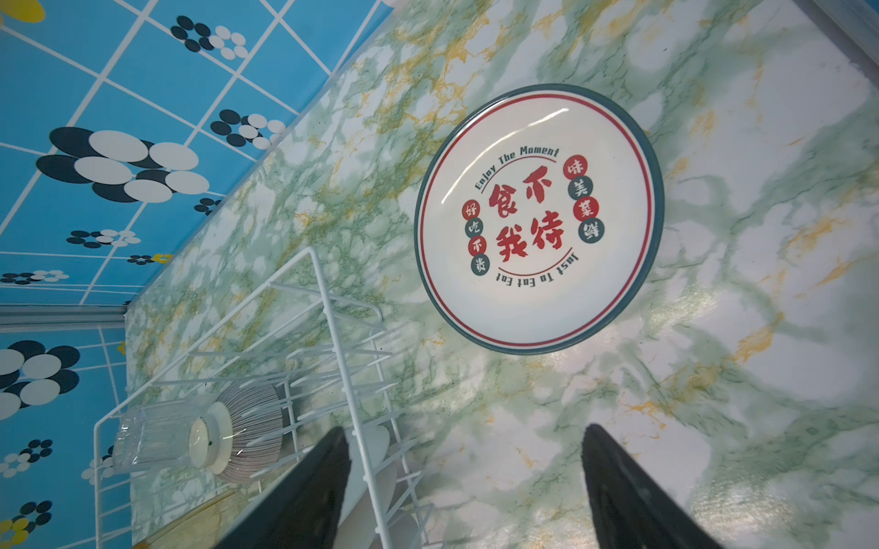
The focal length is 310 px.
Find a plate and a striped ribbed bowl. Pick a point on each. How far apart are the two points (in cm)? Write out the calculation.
Plate: at (541, 207), depth ~ 25.3 cm
Striped ribbed bowl: at (245, 429), depth ~ 33.3 cm
Gap across the image ~ 37.0 cm
Depth gap = 33.3 - 25.3 = 8.0 cm
Straight-line distance = sqrt(gap across the image**2 + depth gap**2) = sqrt(37.0**2 + 8.0**2) = 37.9 cm
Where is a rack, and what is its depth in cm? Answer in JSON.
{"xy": [318, 332], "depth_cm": 38.4}
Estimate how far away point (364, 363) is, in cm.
34.4
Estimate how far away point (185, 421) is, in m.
0.38
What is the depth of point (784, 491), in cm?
18.0
